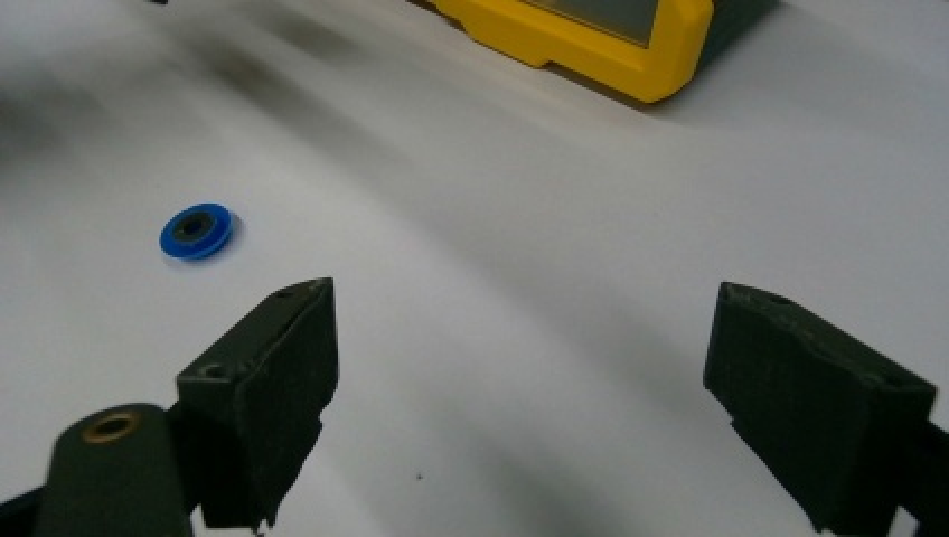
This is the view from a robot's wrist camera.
With respect to the yellow organiser at (636,43), is the blue disc on the right or the left as seen in the photo?
Left.
Does the blue disc measure over 1 cm across? Yes or no?
Yes.
With respect to the yellow organiser at (636,43), does the blue disc appear down or up in the frame?
Down.
